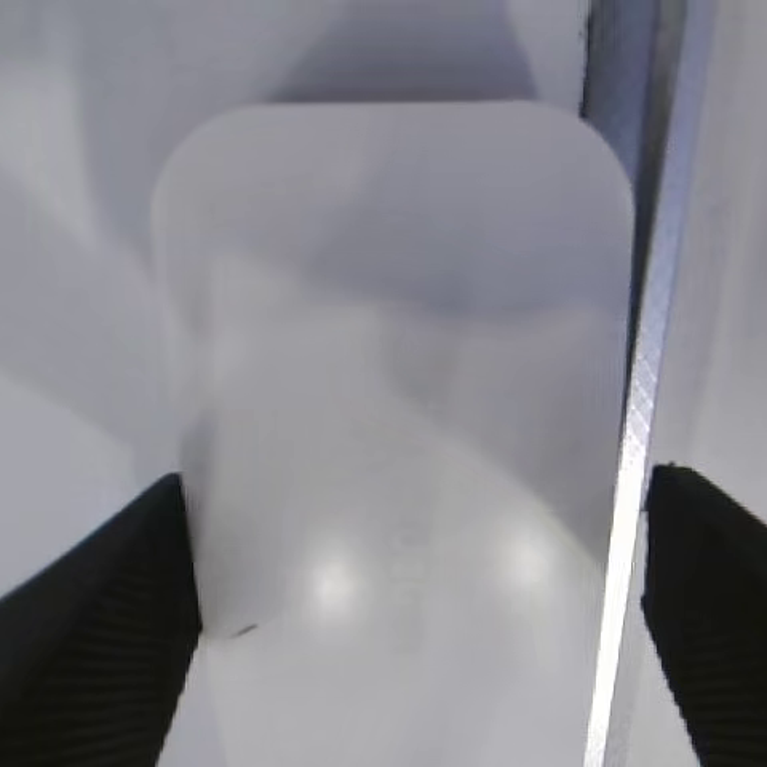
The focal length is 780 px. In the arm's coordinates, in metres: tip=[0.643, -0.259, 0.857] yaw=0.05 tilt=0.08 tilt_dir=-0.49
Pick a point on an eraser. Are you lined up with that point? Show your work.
Eraser: at (398, 416)
Spot straight below the gripper: (424, 519)
Offset right in the image ≈ -0.004 m
Offset up in the image ≈ 0.020 m
Image right, in the arm's axes = (cos(yaw), sin(yaw)) = (cos(0.05), sin(0.05)) = (0.999, 0.050)
Image up, in the arm's axes = (-sin(yaw), cos(yaw)) = (-0.050, 0.999)
Move = offset right × image right + offset up × image up = -0.004 × (0.999, 0.050) + 0.020 × (-0.050, 0.999) = (-0.005, 0.020) m
Target = tip + move = (0.643, -0.259) + (-0.005, 0.020) = (0.638, -0.239) m
Length of the move = √((-0.005)² + 0.020²) = 0.021 m
Lined up (within 0.02 m)? 0.021 ≥ 0.02, so no
